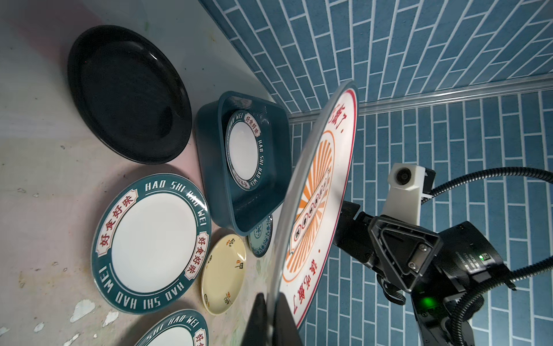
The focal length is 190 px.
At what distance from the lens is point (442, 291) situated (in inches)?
9.92

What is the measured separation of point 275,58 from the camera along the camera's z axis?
0.526 m

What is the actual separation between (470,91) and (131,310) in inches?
38.49

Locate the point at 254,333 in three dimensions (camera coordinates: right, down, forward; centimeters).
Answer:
(-0.5, 4.7, 6.7)

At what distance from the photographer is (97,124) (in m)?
0.207

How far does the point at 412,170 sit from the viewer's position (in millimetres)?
232

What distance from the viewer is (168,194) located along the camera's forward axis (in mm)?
295

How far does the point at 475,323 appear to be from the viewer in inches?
22.76

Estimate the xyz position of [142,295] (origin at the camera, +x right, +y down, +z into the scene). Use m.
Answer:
(-0.168, 0.131, 0.257)

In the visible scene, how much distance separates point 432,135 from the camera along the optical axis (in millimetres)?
653

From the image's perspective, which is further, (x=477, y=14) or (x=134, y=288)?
(x=477, y=14)

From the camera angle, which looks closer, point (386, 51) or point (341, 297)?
point (386, 51)

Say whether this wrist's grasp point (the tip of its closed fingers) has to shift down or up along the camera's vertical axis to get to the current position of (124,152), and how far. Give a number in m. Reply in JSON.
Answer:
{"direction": "up", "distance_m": 0.092}

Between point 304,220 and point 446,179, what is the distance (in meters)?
0.735

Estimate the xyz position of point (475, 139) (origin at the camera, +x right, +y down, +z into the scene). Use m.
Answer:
(0.649, -0.146, 0.608)

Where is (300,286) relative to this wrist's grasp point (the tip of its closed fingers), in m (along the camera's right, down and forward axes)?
(0.027, 0.025, 0.068)

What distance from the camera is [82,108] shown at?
19.6 cm

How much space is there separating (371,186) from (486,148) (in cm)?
33.0

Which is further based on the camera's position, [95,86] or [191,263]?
[191,263]

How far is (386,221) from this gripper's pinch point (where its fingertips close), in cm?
16.5

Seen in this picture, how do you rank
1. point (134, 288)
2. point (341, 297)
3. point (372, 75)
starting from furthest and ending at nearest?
point (341, 297), point (372, 75), point (134, 288)

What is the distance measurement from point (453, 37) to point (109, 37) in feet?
2.142

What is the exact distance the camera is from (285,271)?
0.128 m

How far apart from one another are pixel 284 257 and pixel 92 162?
0.826 ft

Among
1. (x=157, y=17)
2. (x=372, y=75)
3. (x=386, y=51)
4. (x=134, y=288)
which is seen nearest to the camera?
(x=134, y=288)

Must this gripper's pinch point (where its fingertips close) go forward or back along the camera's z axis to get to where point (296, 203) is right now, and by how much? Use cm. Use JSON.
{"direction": "back", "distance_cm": 1.8}

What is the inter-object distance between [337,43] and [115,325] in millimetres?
642
